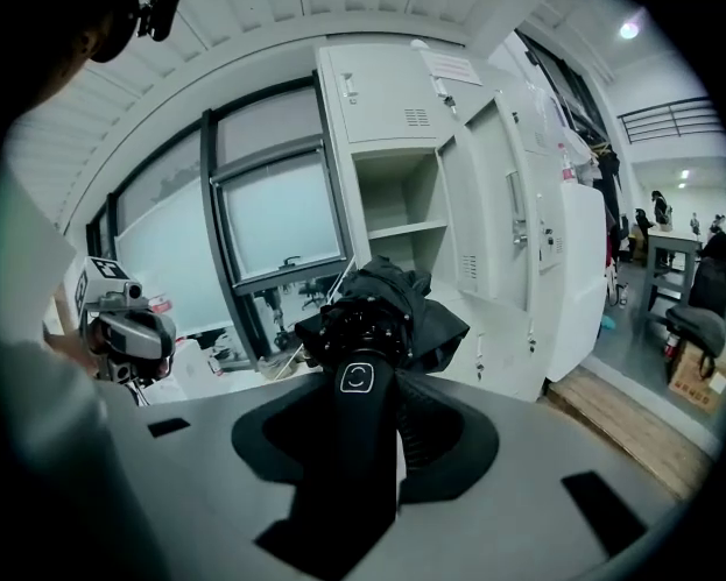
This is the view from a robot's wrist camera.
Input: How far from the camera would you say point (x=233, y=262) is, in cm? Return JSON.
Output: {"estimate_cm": 113.2}
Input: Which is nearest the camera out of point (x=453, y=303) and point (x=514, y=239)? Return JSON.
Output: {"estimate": "point (x=514, y=239)"}
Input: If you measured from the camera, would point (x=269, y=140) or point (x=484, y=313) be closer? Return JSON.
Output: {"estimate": "point (x=484, y=313)"}
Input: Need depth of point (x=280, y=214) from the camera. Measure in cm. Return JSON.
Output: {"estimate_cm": 111.1}
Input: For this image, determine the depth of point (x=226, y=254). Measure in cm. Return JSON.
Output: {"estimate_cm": 108.0}
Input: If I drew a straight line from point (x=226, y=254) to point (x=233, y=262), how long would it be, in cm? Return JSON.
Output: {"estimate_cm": 7.9}
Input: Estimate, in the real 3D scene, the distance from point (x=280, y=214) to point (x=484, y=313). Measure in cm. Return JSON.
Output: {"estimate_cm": 130.0}
